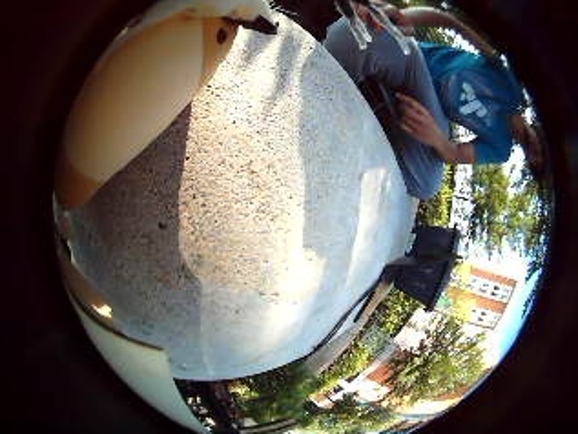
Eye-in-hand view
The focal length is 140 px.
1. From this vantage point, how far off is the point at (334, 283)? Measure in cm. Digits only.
20.4
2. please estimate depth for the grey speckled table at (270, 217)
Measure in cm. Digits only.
11.4
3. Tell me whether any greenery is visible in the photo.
Yes, there are green trees and plants in the background.
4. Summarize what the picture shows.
A fisheye view shows a speckled grey surface outdoors, with pale gripper parts at the left edge, a person in a blue shirt at the upper right, and trees and a building in the background.
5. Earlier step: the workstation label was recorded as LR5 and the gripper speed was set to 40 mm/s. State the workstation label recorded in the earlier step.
LR5
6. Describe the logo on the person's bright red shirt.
The shirt is actually teal blue, not red, and it has a white logo on it.
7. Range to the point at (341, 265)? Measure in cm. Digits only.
20.1
